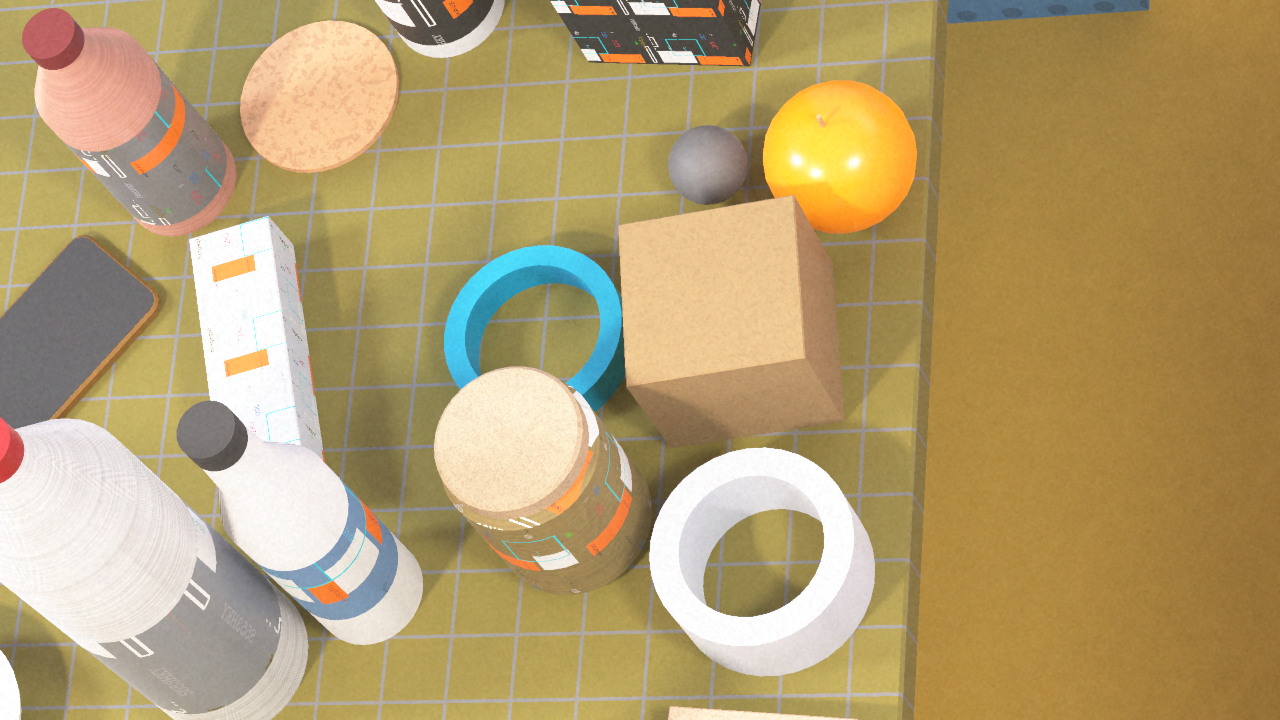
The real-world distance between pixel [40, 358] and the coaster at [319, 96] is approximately 0.21 metres.
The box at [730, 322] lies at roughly 1.91 metres from the camera.
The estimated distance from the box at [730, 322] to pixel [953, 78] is 0.87 metres.
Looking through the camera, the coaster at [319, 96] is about 2.13 metres away.
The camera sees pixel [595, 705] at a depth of 1.94 metres.
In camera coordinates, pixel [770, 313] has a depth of 1.91 metres.
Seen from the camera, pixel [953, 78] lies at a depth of 2.74 metres.
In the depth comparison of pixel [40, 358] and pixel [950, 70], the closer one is pixel [40, 358].
